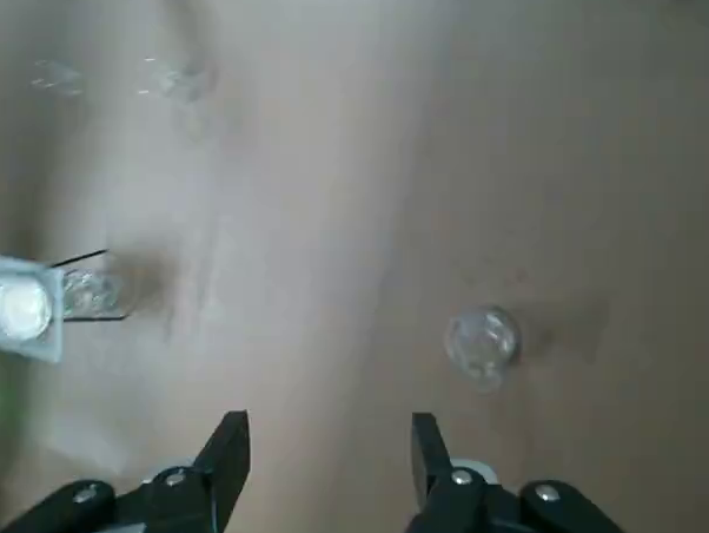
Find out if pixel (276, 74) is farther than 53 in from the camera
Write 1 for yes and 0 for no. 0
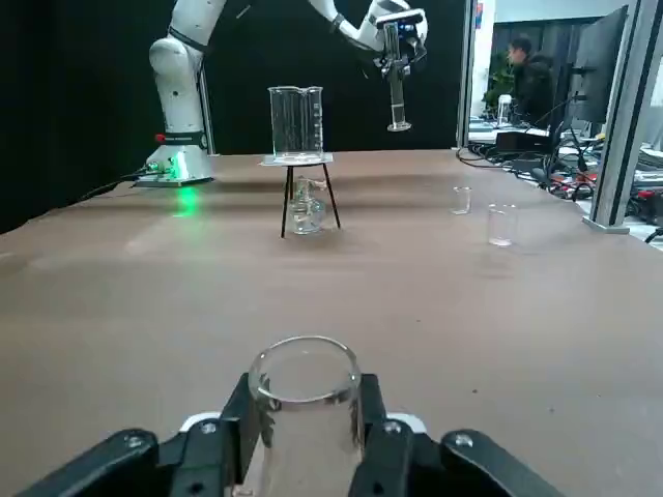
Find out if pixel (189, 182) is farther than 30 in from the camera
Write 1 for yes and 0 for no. 1
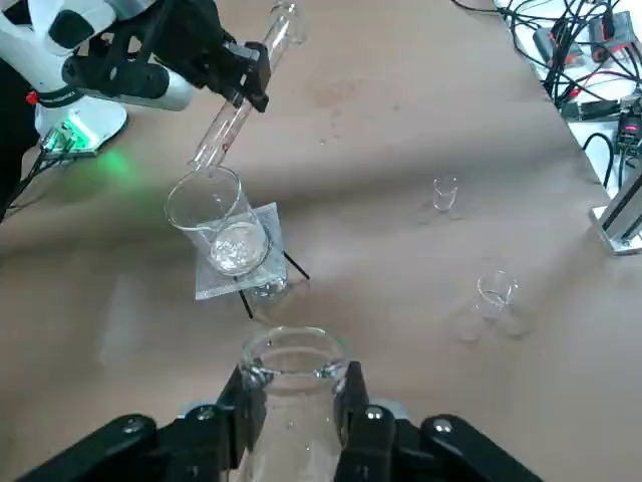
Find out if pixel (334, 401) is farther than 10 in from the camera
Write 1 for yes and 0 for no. 0
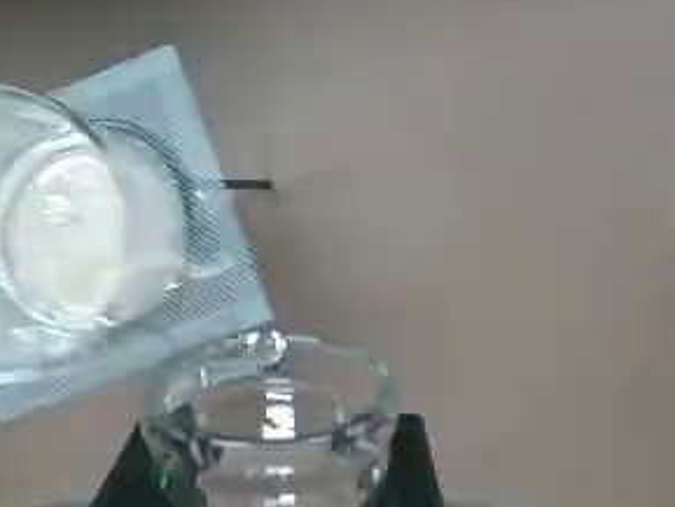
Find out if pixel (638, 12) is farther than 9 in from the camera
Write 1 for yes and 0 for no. 1
